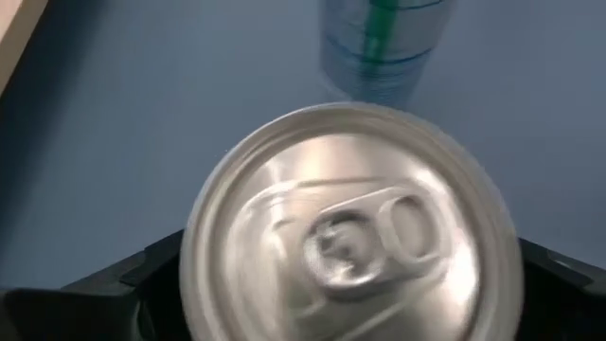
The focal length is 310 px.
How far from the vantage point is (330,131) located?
8.3 cm

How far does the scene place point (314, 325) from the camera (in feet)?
0.221

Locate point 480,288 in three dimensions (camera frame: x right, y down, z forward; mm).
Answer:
(41, 27, 71)

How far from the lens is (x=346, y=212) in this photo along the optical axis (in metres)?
0.072

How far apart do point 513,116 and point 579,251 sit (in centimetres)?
8.7

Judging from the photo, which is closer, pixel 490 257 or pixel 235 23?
pixel 490 257

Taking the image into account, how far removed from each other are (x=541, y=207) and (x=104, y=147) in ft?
0.866

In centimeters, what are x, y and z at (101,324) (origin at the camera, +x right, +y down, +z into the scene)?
(-3.3, 2.5, 4.9)

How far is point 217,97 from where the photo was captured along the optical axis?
201 millimetres

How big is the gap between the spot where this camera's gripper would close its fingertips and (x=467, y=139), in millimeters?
128

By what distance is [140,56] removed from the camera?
21.3 centimetres

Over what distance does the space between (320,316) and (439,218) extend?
36mm

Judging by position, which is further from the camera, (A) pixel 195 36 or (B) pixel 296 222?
(A) pixel 195 36

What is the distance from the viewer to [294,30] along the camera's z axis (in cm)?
22.0

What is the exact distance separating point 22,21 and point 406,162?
0.737ft

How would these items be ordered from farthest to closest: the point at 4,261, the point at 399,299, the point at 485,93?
the point at 485,93, the point at 4,261, the point at 399,299

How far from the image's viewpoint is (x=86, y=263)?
164 millimetres

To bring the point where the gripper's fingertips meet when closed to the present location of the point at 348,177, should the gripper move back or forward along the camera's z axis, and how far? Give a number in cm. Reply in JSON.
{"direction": "back", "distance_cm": 3.1}

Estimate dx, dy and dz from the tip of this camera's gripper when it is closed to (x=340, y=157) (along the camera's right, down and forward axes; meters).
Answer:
(-0.001, -0.023, -0.029)

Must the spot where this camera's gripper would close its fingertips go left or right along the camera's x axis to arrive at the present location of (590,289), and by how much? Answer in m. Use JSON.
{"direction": "right", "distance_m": 0.043}

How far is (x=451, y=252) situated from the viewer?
0.072 metres

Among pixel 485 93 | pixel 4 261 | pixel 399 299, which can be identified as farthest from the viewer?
pixel 485 93

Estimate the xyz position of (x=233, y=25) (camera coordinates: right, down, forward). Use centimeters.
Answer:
(-5.2, -10.8, 22.2)

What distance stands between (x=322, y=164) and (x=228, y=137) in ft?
0.408

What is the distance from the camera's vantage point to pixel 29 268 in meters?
0.163

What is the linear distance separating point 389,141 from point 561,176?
0.546 ft
